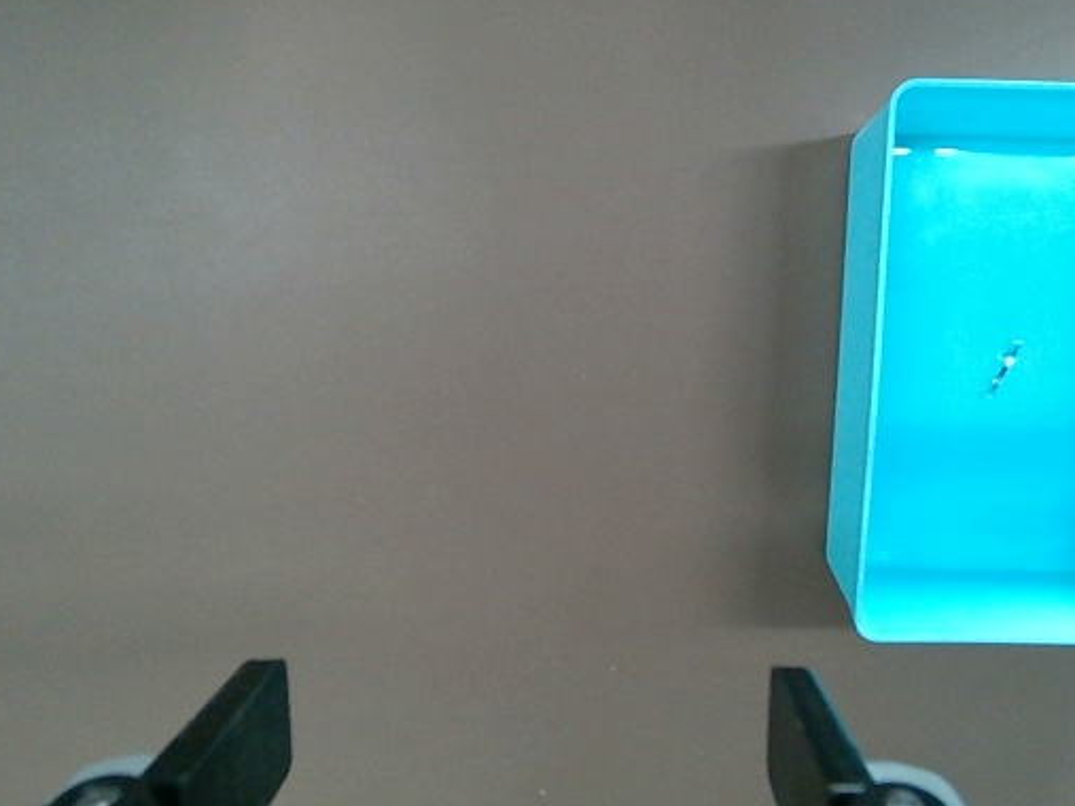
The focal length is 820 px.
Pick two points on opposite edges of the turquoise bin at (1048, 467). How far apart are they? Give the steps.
Actual size ≈ 32.1 cm
Opposite edges: (1043, 644), (1056, 82)
Apparent size = √((1056 − 1043)² + (644 − 82)²) = 562 px
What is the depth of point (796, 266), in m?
0.558
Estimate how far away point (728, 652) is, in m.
0.592
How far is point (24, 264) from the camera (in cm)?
56.5
